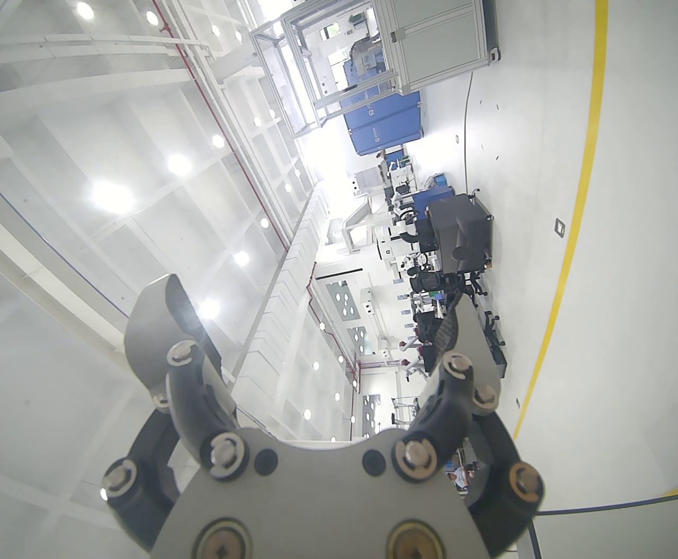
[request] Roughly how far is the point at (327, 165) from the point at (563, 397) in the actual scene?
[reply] ~7.359 m.
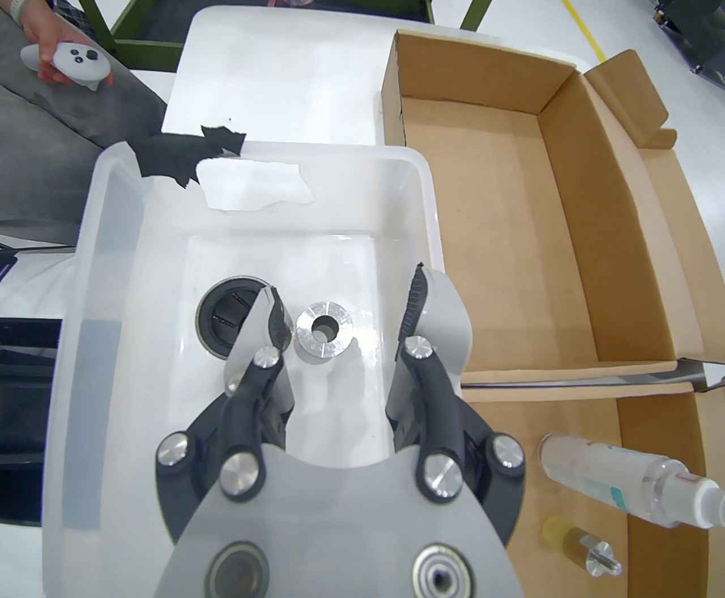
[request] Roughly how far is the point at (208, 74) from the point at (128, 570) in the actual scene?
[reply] ~0.467 m.
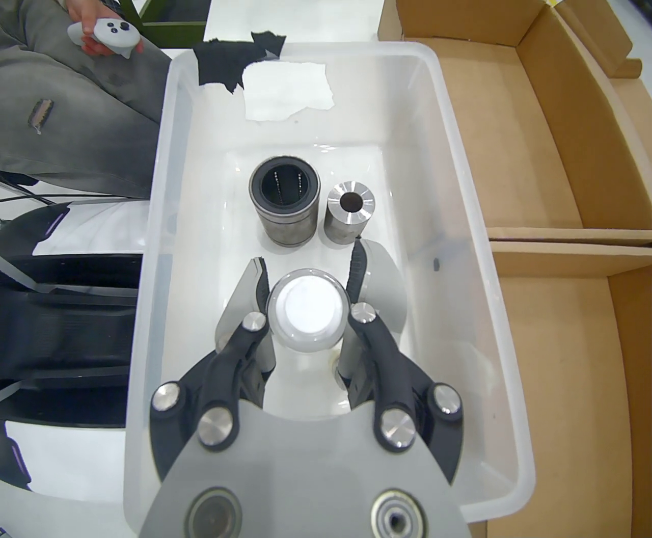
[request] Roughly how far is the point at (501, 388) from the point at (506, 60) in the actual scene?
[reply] ~0.418 m.
